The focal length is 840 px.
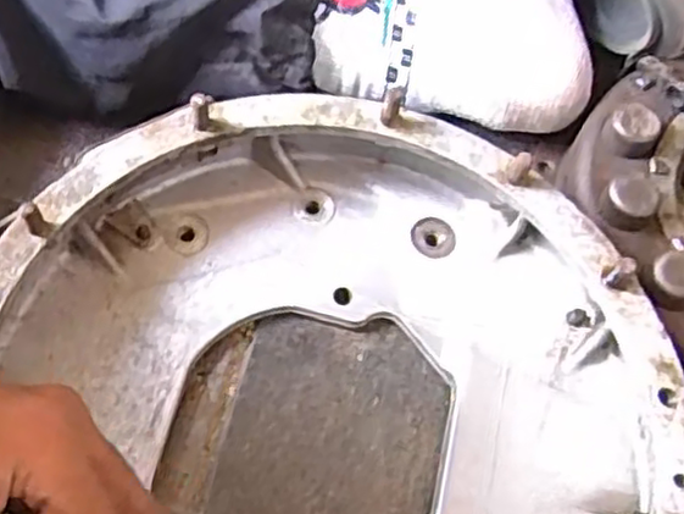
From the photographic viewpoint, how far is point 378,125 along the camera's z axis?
464 millimetres

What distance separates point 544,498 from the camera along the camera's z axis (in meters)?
0.443

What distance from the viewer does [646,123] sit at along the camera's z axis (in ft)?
1.602

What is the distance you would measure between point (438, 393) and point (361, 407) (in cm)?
4.3

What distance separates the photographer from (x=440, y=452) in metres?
0.459

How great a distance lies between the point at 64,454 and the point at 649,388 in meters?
0.274

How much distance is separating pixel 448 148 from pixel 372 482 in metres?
0.183

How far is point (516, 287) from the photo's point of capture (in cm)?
48.5

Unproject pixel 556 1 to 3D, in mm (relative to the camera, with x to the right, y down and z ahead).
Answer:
(130, -155, 512)

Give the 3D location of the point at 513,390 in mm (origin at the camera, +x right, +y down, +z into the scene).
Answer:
(91, 70, 465)

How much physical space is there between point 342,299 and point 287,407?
0.067 meters

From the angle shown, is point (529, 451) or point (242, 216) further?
point (242, 216)

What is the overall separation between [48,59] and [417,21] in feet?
0.744

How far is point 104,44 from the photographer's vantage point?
471 millimetres

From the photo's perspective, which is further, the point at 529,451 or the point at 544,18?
the point at 544,18

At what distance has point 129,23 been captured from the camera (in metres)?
0.461

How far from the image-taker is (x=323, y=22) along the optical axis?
1.631 feet

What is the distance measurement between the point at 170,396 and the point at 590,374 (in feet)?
0.740

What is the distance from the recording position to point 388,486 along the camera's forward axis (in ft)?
1.489

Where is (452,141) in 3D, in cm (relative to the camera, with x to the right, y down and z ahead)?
(6.0, -6.4, 46.1)

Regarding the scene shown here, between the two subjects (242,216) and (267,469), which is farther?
(242,216)
